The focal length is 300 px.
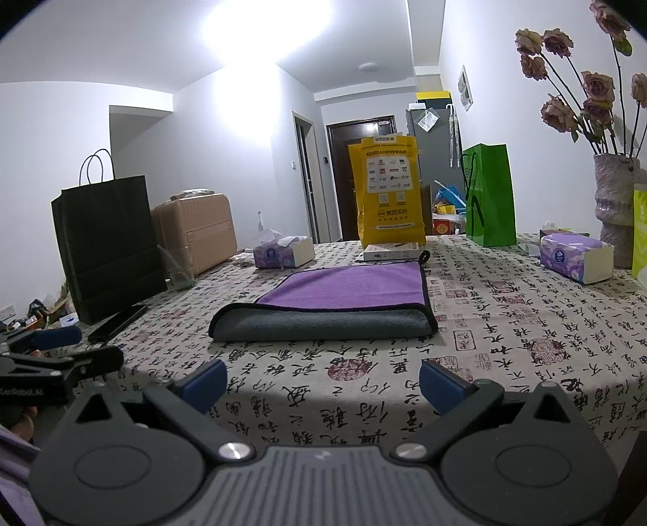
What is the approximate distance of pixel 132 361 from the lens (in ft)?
1.189

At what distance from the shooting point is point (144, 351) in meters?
0.392

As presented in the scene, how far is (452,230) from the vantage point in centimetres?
210.5

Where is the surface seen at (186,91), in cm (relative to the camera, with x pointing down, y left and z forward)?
(-256.9, 177.6, 291.3)

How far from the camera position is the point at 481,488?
1.60 inches

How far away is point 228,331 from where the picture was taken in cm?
38.8

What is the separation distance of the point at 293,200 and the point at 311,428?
3495 millimetres

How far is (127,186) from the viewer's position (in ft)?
1.993

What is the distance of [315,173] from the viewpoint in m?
4.378

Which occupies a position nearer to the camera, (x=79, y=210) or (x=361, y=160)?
(x=79, y=210)

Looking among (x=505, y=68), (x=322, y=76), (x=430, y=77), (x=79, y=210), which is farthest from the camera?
(x=322, y=76)

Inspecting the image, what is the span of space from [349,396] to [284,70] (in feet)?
14.056

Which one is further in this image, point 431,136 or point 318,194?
point 318,194

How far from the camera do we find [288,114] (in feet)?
11.059

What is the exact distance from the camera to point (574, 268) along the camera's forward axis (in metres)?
0.384

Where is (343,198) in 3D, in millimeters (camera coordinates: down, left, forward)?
(-1629, -328, 5046)

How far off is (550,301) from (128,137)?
4898 mm

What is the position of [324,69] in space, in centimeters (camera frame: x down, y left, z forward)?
(-309.7, 1.2, 336.0)

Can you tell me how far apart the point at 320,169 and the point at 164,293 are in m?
4.345

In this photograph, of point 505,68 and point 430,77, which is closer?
point 505,68

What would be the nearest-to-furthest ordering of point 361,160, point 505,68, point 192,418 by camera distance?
point 192,418
point 361,160
point 505,68

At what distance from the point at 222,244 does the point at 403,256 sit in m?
0.597

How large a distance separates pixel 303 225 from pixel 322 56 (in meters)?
2.299
